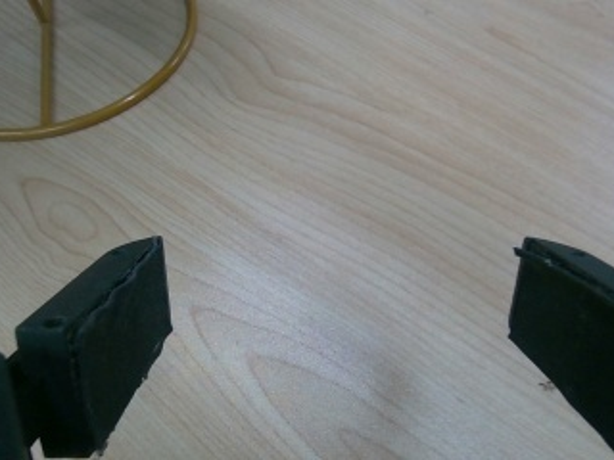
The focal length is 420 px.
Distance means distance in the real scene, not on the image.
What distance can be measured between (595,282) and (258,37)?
20.6 centimetres

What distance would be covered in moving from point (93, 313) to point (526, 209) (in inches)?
6.97

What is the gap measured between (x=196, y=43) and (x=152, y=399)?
0.178 m

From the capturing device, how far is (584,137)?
204 mm

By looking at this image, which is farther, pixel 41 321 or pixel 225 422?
pixel 225 422

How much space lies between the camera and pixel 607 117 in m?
0.211

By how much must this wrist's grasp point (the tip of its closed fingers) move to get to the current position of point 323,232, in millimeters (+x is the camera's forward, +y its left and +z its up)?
(61, 1, 5)

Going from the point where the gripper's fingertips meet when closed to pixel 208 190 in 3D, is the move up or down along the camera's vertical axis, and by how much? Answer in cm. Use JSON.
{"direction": "up", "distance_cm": 2.3}

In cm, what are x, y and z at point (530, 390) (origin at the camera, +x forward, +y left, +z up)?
(14.8, -8.0, -5.7)

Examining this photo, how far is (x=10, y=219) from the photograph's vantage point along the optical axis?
170 mm

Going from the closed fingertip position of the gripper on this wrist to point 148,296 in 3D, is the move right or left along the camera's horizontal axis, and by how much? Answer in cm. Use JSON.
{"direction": "left", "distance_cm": 4.0}

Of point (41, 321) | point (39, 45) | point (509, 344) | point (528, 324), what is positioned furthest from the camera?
point (39, 45)

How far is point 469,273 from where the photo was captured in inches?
6.62

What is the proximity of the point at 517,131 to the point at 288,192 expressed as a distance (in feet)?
0.385

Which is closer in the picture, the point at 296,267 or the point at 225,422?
the point at 225,422

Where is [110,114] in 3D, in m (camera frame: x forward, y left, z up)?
(0.195, 0.093, 0.055)

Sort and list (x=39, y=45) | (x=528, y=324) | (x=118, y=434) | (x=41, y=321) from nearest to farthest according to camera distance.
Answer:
(x=41, y=321), (x=528, y=324), (x=118, y=434), (x=39, y=45)

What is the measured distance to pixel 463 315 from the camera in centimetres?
16.0

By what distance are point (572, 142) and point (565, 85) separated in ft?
0.130

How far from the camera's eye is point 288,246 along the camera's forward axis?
0.170 meters

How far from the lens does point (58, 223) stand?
0.557ft

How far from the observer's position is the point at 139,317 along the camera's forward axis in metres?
0.080

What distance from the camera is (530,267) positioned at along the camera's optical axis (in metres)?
0.088

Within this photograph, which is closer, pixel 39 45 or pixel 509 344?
pixel 509 344

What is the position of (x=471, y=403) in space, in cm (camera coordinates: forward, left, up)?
(14.5, -5.7, -6.1)

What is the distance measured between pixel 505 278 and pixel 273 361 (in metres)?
0.098

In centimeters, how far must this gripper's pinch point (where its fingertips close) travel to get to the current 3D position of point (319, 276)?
5.3
